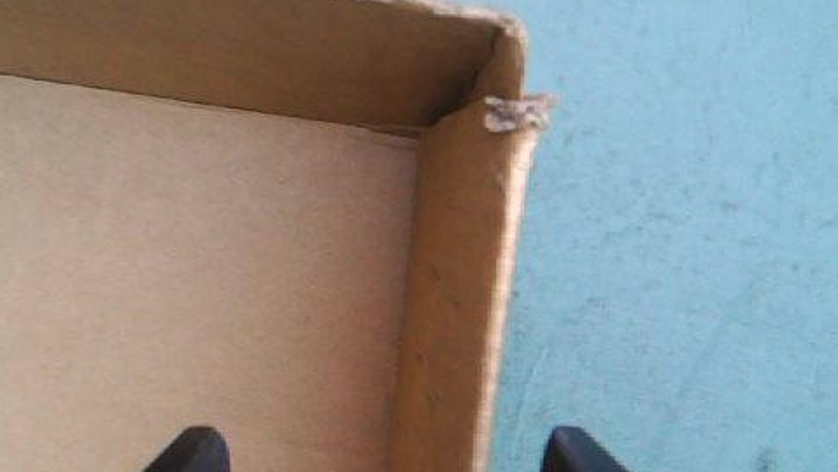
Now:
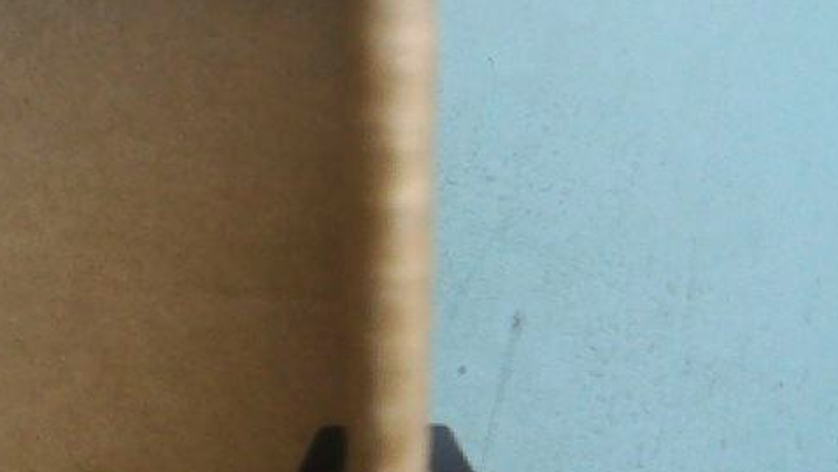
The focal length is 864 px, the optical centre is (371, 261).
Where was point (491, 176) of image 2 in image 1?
[732, 202]
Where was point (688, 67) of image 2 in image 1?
out of view
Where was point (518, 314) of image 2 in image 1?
[765, 457]
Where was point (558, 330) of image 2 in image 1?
out of view
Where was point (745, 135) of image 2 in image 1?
out of view
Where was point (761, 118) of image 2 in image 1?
out of view
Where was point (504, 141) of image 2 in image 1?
[758, 132]
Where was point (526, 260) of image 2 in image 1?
[786, 359]
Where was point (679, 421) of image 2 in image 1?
out of view
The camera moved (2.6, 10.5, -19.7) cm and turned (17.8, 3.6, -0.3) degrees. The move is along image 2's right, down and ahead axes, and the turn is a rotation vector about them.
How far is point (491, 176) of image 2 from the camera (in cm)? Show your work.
Same point in image 1: (732, 202)
Lens distortion: small
With the camera's turn undone = (732, 202) rotated by (-17.8, -3.6, 0.3) degrees = (678, 475)
Parallax in y = 475 − 176 = 299 px
Pixels from centre = 475 − 261 = 214 px
Depth = (focal length × move down − pixels from centre × move ahead) / parallax = (864 × 10.5 − 214 × (-19.7)) / 299 = (9072 − (-4215.8)) / 299 = 13287.8 / 299 = 44.4 cm
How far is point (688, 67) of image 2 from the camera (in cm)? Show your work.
Same point in image 1: out of view, so can't triangulate
Estimated depth ≈ 47.5 cm
